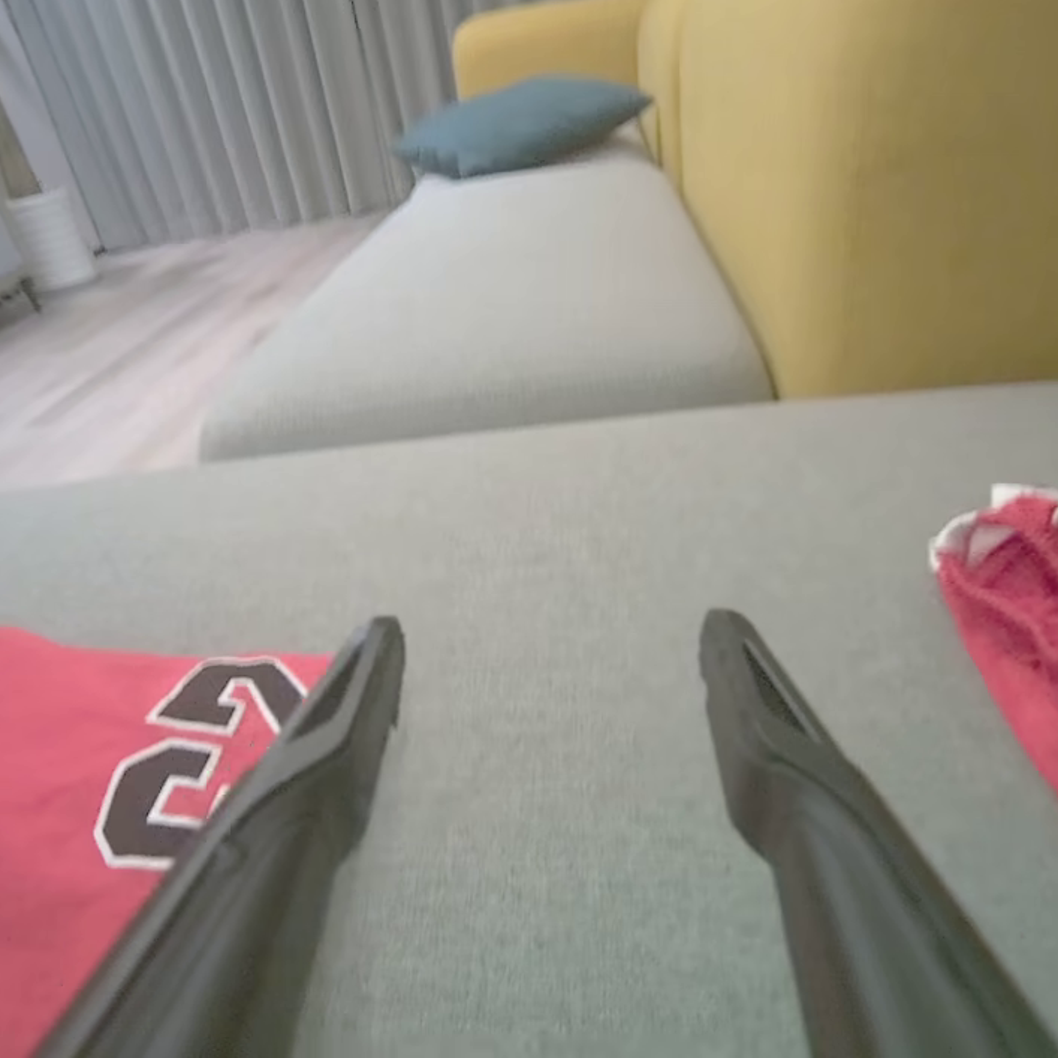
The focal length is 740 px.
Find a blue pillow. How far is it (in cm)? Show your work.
Position in the image: (524, 124)
Endpoints: (408, 163), (635, 89)
Apparent size = sqrt((635 - 408)^2 + (163 - 89)^2) = 239 px
Actual size ≈ 53.4 cm
Depth = focal length * actual size / apparent size = 740 * 53.4 / 239 = 165.3 cm
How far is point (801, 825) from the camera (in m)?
0.075
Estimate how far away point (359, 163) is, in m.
3.450
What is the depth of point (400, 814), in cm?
25.0
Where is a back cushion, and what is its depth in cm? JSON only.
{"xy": [977, 150], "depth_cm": 47.2}
